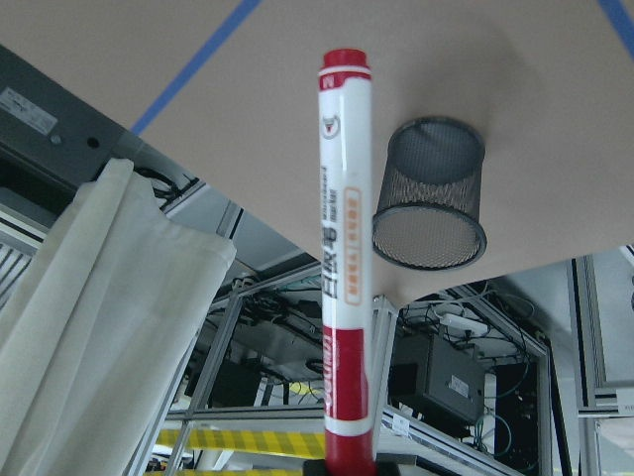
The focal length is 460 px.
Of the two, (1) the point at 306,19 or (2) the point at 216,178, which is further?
(2) the point at 216,178

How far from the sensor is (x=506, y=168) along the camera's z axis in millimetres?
416

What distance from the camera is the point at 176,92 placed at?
0.439 metres

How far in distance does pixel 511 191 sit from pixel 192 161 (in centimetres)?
34.2

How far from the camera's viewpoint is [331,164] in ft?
0.404

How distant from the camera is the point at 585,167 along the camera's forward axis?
1.284 ft

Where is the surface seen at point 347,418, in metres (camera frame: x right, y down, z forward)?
(0.009, 0.051, 0.131)

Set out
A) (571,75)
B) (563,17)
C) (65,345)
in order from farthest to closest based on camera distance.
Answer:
1. (65,345)
2. (571,75)
3. (563,17)

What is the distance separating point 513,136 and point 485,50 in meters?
0.088

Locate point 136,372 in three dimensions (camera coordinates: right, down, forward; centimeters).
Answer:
(-30.6, 22.4, 77.7)

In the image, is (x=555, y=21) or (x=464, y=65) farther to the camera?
(x=464, y=65)

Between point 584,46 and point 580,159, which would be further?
point 580,159

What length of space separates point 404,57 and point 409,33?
0.066ft

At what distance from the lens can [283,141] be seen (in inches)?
18.20

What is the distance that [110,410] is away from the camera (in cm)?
74.6

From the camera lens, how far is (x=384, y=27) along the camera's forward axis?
329mm

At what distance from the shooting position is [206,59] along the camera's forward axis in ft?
1.294

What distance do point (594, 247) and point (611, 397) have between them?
26.61 inches

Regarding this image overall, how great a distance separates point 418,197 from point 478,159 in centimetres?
6.7

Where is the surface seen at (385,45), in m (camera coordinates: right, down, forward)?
(0.051, -0.145, 0.341)

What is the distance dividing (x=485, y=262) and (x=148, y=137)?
420mm

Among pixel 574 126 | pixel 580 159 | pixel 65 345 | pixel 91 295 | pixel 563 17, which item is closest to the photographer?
pixel 563 17

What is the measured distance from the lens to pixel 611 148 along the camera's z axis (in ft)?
1.204
